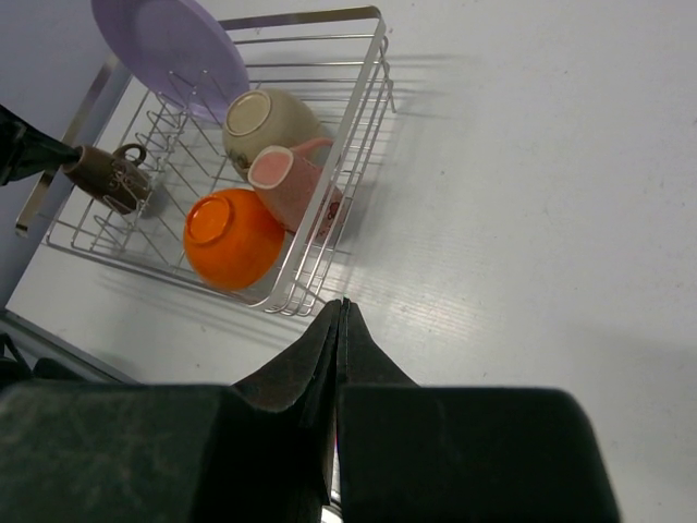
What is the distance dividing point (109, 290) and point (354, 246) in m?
0.357

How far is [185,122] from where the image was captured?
63.9 centimetres

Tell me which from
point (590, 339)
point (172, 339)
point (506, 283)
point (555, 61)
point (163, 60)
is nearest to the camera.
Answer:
point (590, 339)

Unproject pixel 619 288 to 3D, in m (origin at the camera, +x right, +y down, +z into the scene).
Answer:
(0.213, 0.023, 0.344)

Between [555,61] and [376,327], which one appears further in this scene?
[555,61]

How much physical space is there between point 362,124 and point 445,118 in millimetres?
100

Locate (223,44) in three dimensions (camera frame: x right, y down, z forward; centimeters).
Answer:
(-14.1, -22.8, 45.0)

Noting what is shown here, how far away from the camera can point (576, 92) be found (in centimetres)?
41.9

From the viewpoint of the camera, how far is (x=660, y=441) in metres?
0.300

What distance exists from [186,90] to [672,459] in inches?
25.09

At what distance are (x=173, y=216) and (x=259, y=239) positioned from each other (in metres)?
0.209

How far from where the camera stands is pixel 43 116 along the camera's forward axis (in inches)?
26.68

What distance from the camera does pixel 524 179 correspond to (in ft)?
1.338

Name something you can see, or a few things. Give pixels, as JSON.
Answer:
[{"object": "rack", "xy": [359, 98]}]

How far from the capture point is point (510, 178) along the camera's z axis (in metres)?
0.414

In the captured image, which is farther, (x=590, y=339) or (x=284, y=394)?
(x=590, y=339)

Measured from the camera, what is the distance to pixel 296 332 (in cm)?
44.2

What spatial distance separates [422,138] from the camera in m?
0.468
